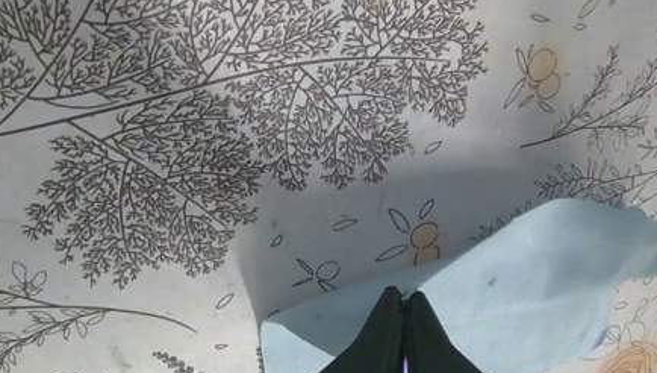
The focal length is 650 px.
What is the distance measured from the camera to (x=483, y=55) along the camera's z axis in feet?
0.582

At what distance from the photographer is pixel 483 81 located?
0.593 feet

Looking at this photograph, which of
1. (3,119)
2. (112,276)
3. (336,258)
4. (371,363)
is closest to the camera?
(371,363)

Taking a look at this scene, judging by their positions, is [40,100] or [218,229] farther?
[218,229]

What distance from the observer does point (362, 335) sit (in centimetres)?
11.2

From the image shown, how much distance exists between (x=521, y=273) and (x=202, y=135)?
0.364ft

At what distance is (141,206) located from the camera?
0.525 ft

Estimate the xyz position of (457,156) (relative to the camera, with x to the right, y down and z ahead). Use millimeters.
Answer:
(38, -9, 188)

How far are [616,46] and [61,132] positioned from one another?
0.512 ft

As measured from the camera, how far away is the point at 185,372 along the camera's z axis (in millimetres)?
184

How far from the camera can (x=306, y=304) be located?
7.44 inches

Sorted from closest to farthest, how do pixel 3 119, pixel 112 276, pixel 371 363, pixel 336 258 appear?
pixel 371 363, pixel 3 119, pixel 112 276, pixel 336 258

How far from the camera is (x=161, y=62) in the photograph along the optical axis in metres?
0.148

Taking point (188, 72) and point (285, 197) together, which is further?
point (285, 197)

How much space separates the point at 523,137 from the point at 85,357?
0.444ft

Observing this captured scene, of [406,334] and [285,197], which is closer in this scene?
[406,334]

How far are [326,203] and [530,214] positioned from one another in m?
0.062

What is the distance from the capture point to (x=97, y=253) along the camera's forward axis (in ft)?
0.527

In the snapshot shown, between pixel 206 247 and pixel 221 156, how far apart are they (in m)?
0.025

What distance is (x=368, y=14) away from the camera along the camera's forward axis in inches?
6.33

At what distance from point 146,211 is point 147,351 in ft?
0.133

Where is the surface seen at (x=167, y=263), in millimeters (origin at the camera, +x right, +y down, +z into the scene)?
(-39, 19, 168)

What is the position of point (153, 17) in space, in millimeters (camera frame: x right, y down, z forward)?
(-36, -35, 144)
